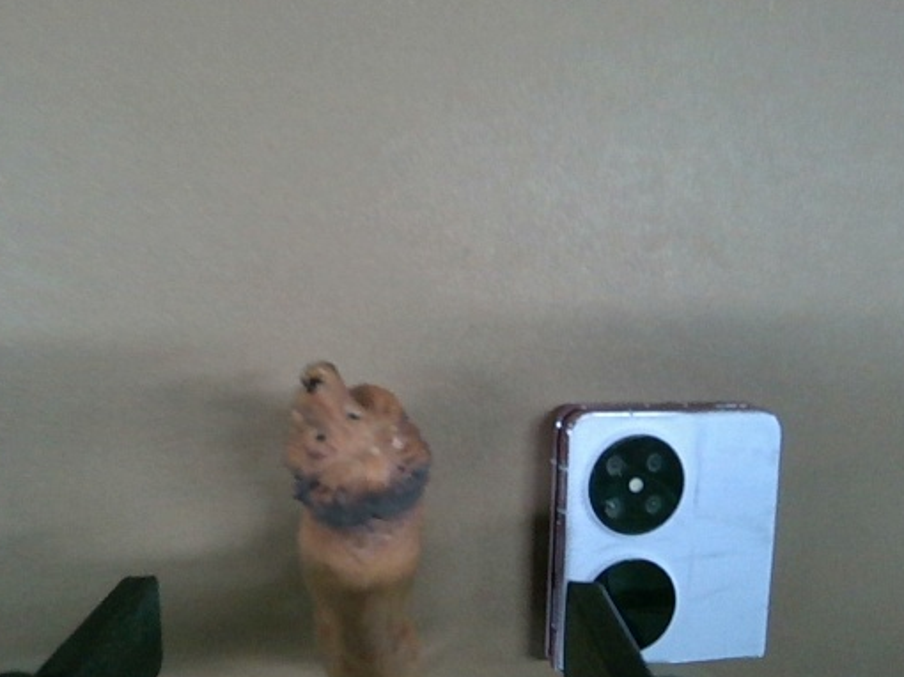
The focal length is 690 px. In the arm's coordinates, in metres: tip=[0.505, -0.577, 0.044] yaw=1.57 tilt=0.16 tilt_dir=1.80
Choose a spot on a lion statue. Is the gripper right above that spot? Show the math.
Lion statue: pixel (357, 552)
Going straight down, the gripper lands at: (364, 620)
Gap right in the image ≈ -0.002 m
Gap up in the image ≈ 0.020 m
Image right, in the arm's axes = (cos(yaw), sin(yaw)) = (cos(1.57), sin(1.57)) = (0.001, 1.000)
Image up, in the arm's axes = (-sin(yaw), cos(yaw)) = (-1.000, 0.001)
Move = gap right * image right + gap up * image up = -0.002 * (0.001, 1.000) + 0.020 * (-1.000, 0.001) = (-0.020, -0.002) m
New position = tip + move = (0.505, -0.577) + (-0.020, -0.002) = (0.485, -0.579) m
Distance to move = sqrt((-0.020)^2 + (-0.002)^2) = 0.02010 m
Lined up (within 0.02 m)? 0.02010 >= 0.02, so no
